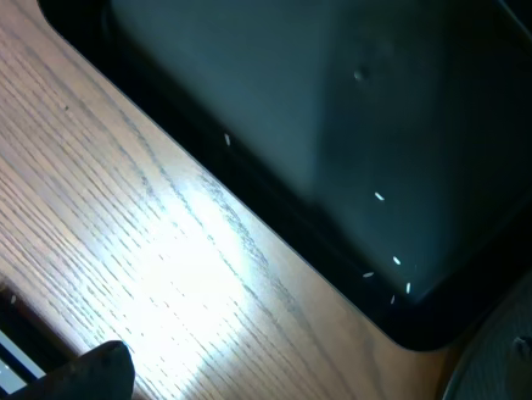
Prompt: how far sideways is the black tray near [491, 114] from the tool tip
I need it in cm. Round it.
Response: 10cm right

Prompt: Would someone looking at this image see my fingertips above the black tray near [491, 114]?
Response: no

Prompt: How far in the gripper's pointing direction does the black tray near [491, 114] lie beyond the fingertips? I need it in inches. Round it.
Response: approximately 6in

